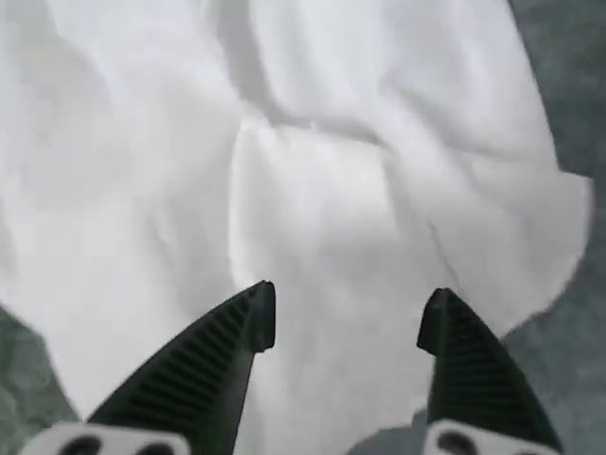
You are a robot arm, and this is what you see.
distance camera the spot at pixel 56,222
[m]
about 0.155 meters
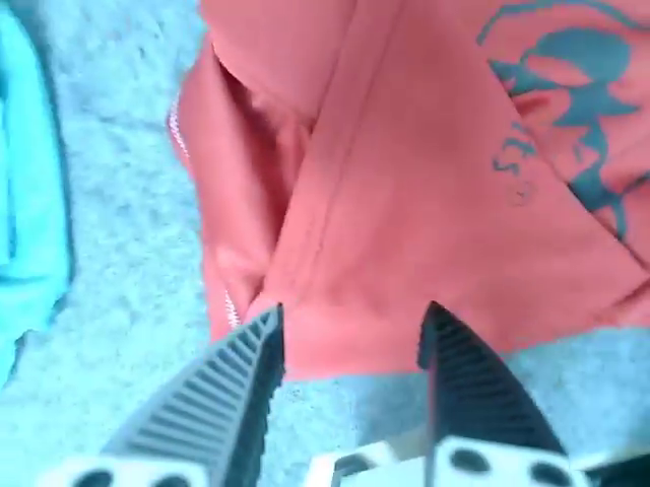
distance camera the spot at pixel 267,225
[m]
about 0.203 meters
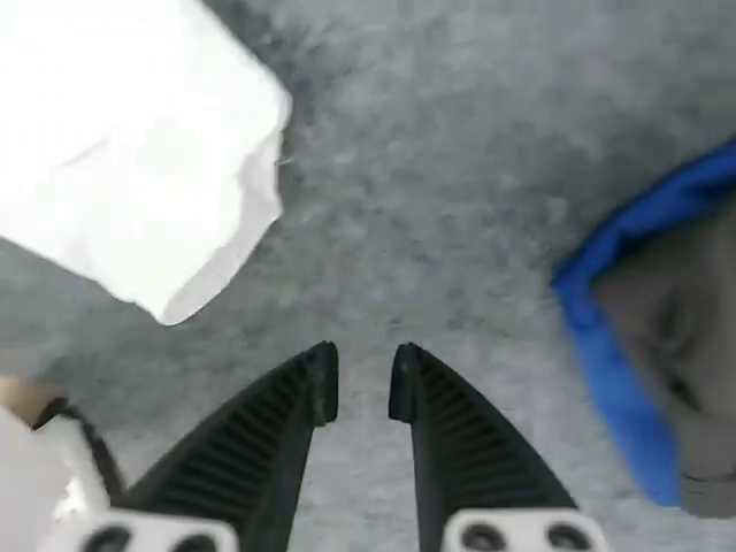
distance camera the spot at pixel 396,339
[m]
about 0.221 meters
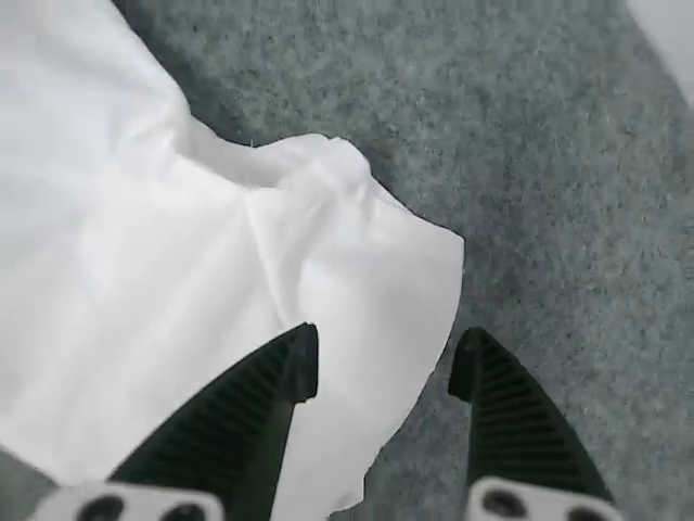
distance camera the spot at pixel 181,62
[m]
about 0.198 meters
